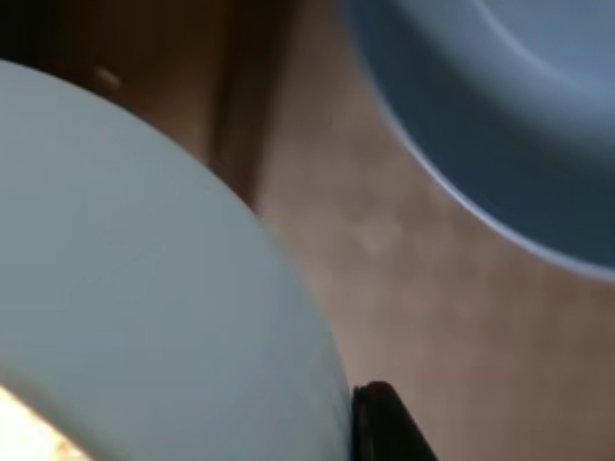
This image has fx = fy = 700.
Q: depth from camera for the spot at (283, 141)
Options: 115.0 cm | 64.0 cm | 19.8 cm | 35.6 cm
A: 19.8 cm
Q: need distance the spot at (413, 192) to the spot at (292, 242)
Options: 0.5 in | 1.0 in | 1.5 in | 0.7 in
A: 1.5 in
